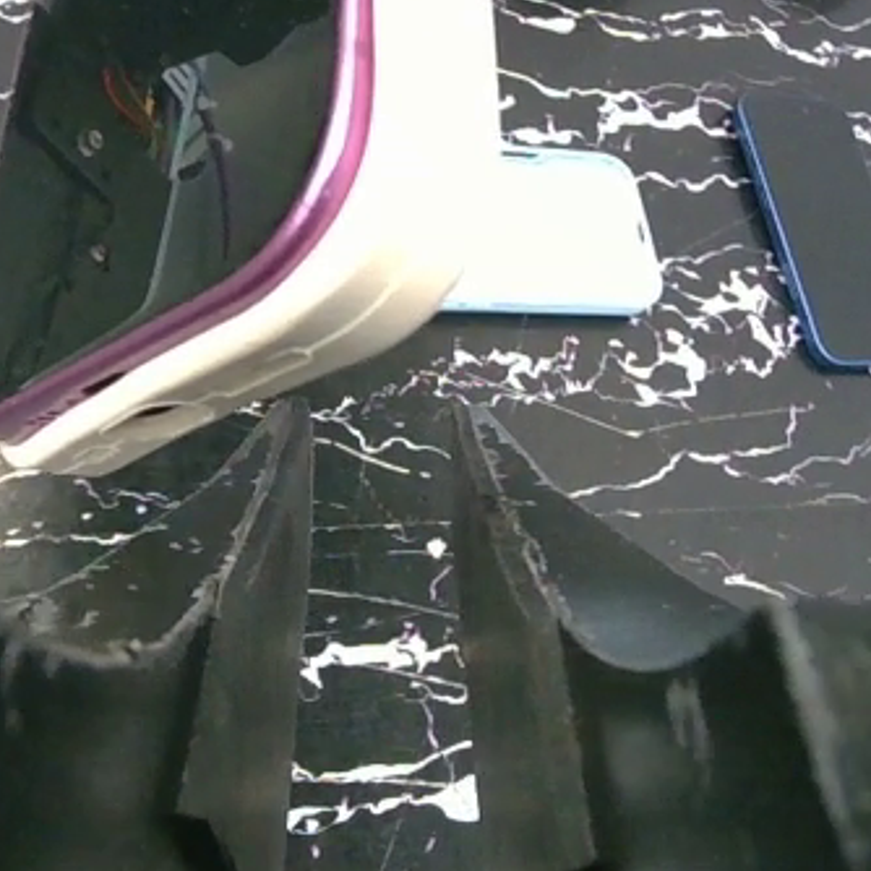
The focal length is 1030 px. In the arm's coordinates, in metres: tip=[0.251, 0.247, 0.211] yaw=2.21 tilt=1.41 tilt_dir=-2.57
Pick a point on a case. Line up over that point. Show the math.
Case: at (421, 100)
Where the gripper would land: (154, 665)
Offset right in the picture ≈ -0.027 m (as if seen from straight overhead; perspective puts the point's pixel right of the landing spot)
Offset up in the picture ≈ -0.013 m (as if seen from straight overhead; perspective puts the point's pixel above the landing spot)
Picture right, in the arm's axes = (cos(yaw), sin(yaw)) = (cos(2.21), sin(2.21)) = (-0.597, 0.803)
Picture up, in the arm's axes = (-sin(yaw), cos(yaw)) = (-0.803, -0.597)
Move = offset right * picture right + offset up * picture up = -0.027 * (-0.597, 0.803) + (-0.013) * (-0.803, -0.597) = (0.027, -0.014) m
Goal = tip + move = (0.251, 0.247) + (0.027, -0.014) = (0.278, 0.233) m
Distance to move = sqrt(0.027^2 + (-0.014)^2) = 0.030 m
Lined up already (within 0.02 m)? 0.030 >= 0.02, so no
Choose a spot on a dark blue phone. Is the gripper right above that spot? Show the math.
Dark blue phone: at (830, 230)
Where the gripper would land: (154, 665)
Offset right in the picture ≈ 0.296 m
Offset up in the picture ≈ 0.211 m
Picture right, in the arm's axes = (cos(yaw), sin(yaw)) = (cos(2.21), sin(2.21)) = (-0.597, 0.803)
Picture up, in the arm's axes = (-sin(yaw), cos(yaw)) = (-0.803, -0.597)
Move = offset right * picture right + offset up * picture up = 0.296 * (-0.597, 0.803) + 0.211 * (-0.803, -0.597) = (-0.346, 0.112) m
Goal = tip + move = (0.251, 0.247) + (-0.346, 0.112) = (-0.095, 0.359) m
Distance to move = sqrt((-0.346)^2 + 0.112^2) = 0.364 m
Lined up (within 0.02 m)? 0.364 >= 0.02, so no
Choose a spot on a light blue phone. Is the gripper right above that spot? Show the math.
Light blue phone: at (548, 236)
Where the gripper would land: (154, 665)
Offset right in the picture ≈ 0.144 m
Offset up in the picture ≈ 0.179 m
Picture right, in the arm's axes = (cos(yaw), sin(yaw)) = (cos(2.21), sin(2.21)) = (-0.597, 0.803)
Picture up, in the arm's axes = (-sin(yaw), cos(yaw)) = (-0.803, -0.597)
Move = offset right * picture right + offset up * picture up = 0.144 * (-0.597, 0.803) + 0.179 * (-0.803, -0.597) = (-0.230, 0.009) m
Goal = tip + move = (0.251, 0.247) + (-0.230, 0.009) = (0.021, 0.256) m
Distance to move = sqrt((-0.230)^2 + 0.009^2) = 0.230 m
Lined up (within 0.02 m)? 0.230 >= 0.02, so no
